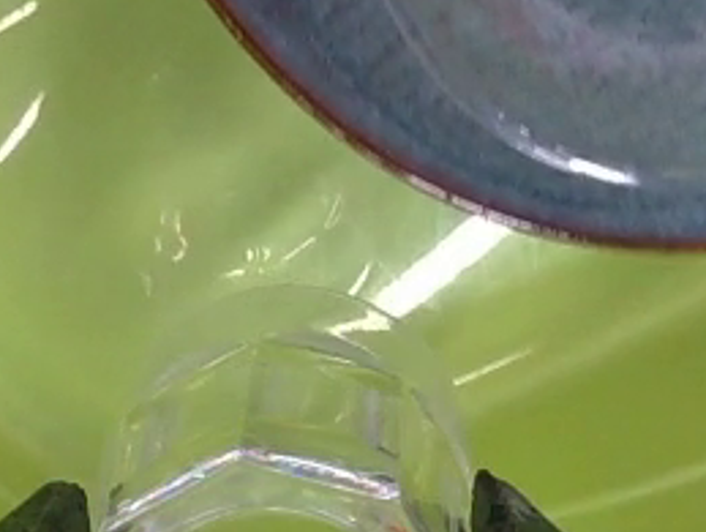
**Question:** In this picture, how far from the camera is the point at <167, 527>, in cm?
**Answer:** 12.4 centimeters

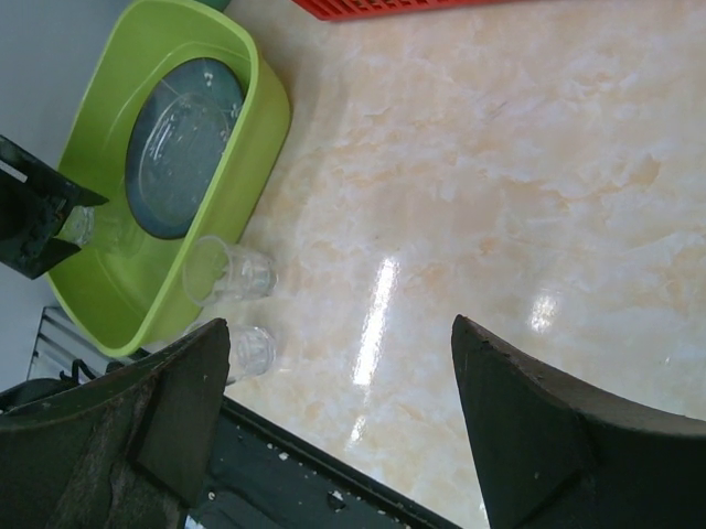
**Question:** In this picture, how far from the camera is the point at <223, 158>, in cm?
**Answer:** 37.3 centimeters

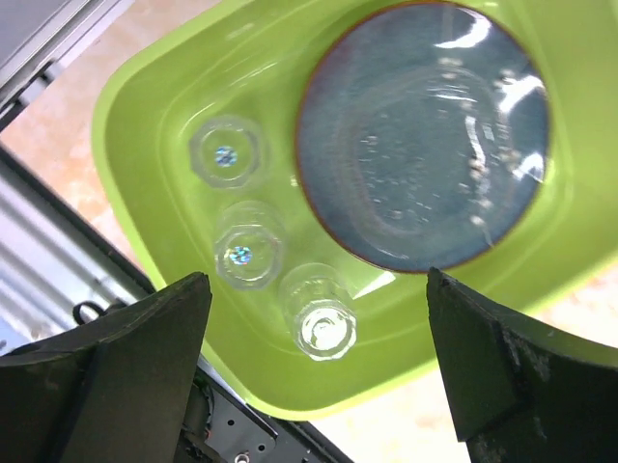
**Question:** In this picture, how far from the camera is the point at <498, 190>, in cm?
**Answer:** 32.2 centimeters

